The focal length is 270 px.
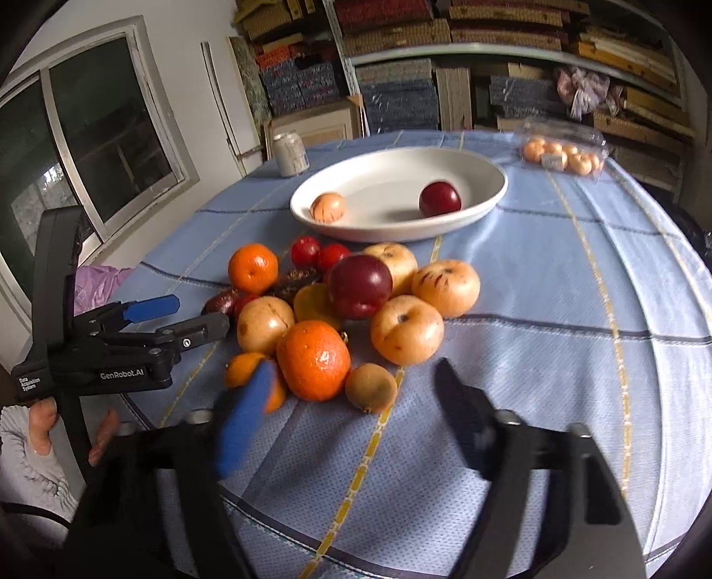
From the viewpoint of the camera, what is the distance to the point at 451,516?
0.091 meters

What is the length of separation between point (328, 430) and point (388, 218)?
0.218 meters

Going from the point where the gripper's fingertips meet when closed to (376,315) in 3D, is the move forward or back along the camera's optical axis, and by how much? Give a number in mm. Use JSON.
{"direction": "forward", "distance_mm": 33}

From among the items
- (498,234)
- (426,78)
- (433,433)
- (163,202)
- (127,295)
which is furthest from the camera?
(163,202)

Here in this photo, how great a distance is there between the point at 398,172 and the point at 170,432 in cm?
40.4

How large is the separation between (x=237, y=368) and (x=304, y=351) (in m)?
0.044

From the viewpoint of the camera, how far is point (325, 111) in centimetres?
123.3

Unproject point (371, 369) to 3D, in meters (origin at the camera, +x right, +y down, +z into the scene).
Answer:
(0.010, 0.040, 0.140)

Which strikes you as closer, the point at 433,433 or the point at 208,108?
the point at 433,433

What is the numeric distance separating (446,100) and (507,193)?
3.762ft

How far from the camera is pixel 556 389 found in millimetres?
121

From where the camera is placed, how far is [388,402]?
136 millimetres

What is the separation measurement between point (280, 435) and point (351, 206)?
0.884ft

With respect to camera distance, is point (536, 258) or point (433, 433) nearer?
point (433, 433)

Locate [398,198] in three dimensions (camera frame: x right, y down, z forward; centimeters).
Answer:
(5.7, -11.6, 31.8)

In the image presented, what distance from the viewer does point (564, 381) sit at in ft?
0.400

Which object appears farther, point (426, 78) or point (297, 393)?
point (426, 78)

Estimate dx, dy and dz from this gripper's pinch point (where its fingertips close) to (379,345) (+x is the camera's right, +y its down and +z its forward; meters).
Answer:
(0.015, -0.006, 0.027)

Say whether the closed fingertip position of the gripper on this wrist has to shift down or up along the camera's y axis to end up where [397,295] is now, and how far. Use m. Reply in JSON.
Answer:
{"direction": "up", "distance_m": 0.035}

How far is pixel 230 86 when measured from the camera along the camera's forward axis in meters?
1.155

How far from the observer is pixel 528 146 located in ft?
1.155

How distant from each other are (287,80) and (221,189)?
79.8 cm

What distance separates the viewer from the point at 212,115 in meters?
1.158

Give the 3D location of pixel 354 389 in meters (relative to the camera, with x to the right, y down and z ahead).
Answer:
(0.002, 0.050, 0.136)

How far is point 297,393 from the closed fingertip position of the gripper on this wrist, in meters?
0.038

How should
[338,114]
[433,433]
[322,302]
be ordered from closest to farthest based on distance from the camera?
[433,433], [322,302], [338,114]

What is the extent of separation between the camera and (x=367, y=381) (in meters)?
0.136
